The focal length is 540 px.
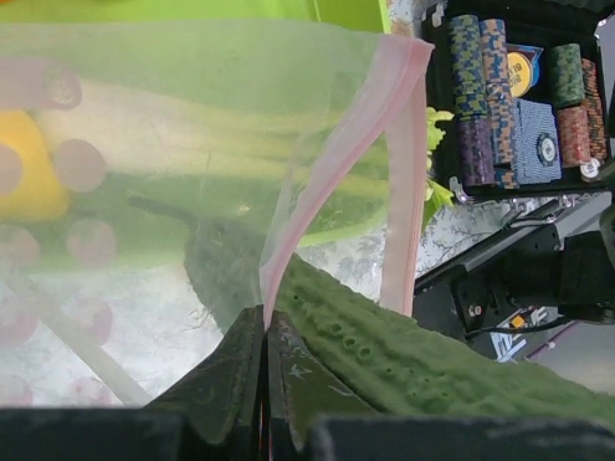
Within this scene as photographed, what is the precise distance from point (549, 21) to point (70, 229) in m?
0.597

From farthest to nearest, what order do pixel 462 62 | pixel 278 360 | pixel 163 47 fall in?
pixel 462 62 > pixel 163 47 > pixel 278 360

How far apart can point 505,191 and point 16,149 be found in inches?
18.60

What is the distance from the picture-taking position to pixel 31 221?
0.337 m

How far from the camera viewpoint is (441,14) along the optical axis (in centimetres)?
55.9

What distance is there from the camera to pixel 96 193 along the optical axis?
34.7 centimetres

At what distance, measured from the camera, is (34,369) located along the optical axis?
348mm

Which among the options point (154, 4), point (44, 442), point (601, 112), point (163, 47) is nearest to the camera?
point (44, 442)

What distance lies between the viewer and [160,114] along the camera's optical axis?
0.345 meters

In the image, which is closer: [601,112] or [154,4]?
[154,4]

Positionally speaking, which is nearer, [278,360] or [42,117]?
[278,360]

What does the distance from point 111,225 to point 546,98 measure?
0.561 m

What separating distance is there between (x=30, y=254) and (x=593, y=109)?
2.167 ft

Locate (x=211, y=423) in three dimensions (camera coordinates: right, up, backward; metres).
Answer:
(-0.013, -0.026, -0.071)

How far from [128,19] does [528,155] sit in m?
0.460

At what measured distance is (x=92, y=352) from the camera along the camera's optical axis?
0.369m

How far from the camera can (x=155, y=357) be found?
15.06 inches

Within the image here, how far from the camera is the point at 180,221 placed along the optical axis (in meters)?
0.358

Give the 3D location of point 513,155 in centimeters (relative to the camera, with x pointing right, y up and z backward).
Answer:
(22.3, 8.0, -59.8)

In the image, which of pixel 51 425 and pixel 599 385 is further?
pixel 599 385

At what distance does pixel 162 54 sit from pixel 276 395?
1.044 ft

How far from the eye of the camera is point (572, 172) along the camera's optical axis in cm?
69.1

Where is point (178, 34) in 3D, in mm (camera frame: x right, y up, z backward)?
(-88, 132, -360)
